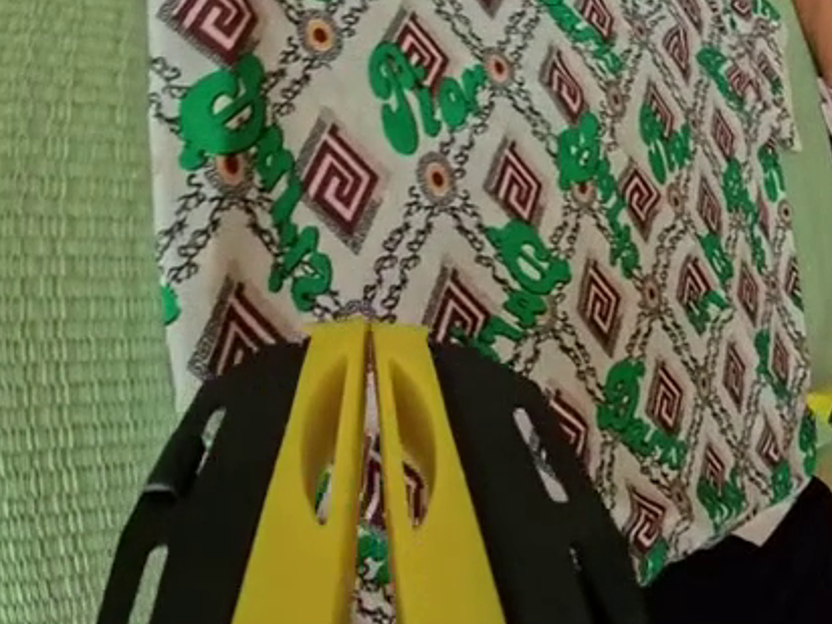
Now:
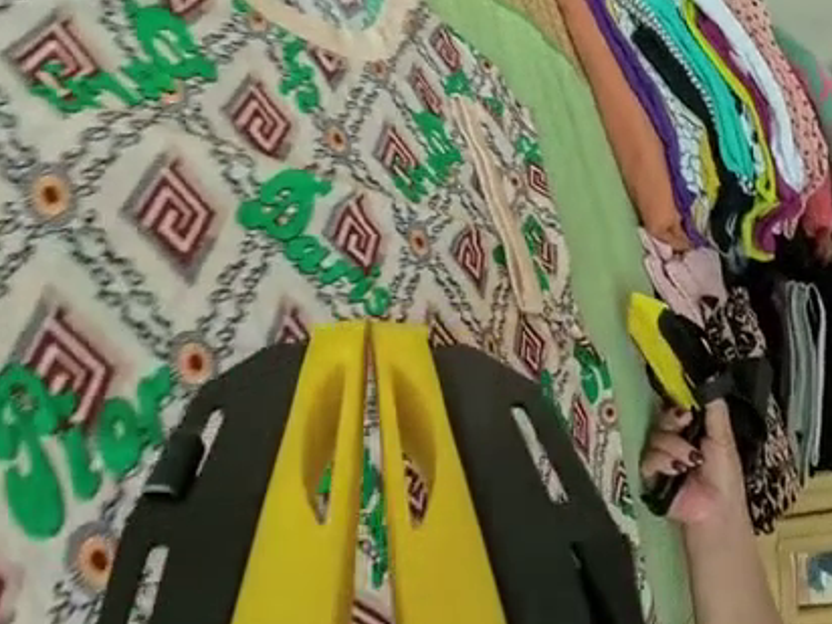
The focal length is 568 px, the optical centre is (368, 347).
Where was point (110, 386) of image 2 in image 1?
[445, 69]
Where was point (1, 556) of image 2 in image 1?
[376, 160]
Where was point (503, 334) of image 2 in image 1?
[703, 117]
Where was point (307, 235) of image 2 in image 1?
[565, 4]
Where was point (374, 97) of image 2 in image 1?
out of view
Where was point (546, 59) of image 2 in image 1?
out of view
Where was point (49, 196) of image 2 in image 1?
out of view
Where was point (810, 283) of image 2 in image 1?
out of view
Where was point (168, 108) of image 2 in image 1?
out of view
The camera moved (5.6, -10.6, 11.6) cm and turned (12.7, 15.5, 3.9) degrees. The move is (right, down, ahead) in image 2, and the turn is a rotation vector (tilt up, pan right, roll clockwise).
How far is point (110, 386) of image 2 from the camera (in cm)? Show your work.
In image 1: (445, 69)
Lens distortion: too large to triangulate
Estimated depth: about 22.1 cm
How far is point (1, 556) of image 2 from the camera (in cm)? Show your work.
In image 1: (376, 160)
Lens distortion: too large to triangulate
Estimated depth: about 17.3 cm
